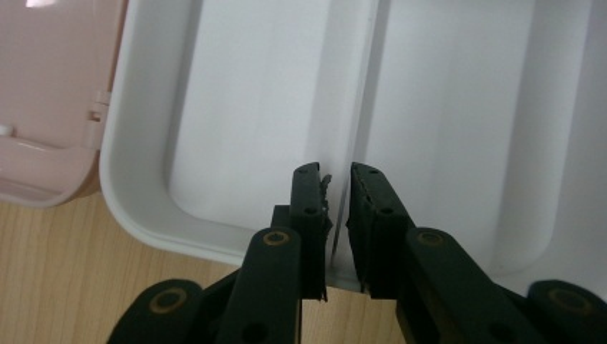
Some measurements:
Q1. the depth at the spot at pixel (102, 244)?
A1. 241 millimetres

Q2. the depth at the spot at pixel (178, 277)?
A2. 233 millimetres

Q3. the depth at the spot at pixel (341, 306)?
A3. 219 millimetres

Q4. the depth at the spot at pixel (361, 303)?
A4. 217 millimetres

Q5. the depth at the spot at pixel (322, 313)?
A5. 220 millimetres

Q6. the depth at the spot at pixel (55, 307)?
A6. 245 millimetres

